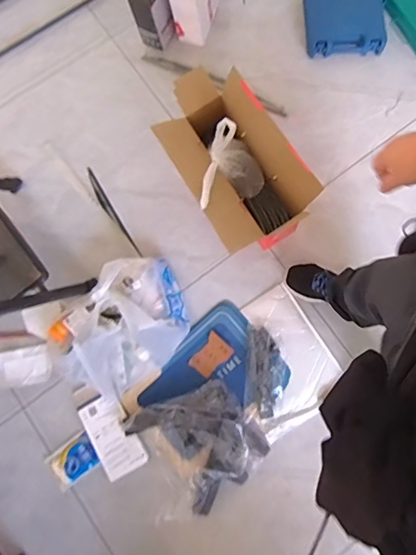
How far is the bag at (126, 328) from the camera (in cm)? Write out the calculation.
Edges: (120, 259), (119, 399)
Physical span ≈ 37.5 cm
Span in the image = sqrt((120 - 119)^2 + (399 - 259)^2) = 140 px
Focal length ≈ 470 px
Distance from the camera = focal length * physical span / span in the image = 470 * 37.5 / 140 = 125.9 cm
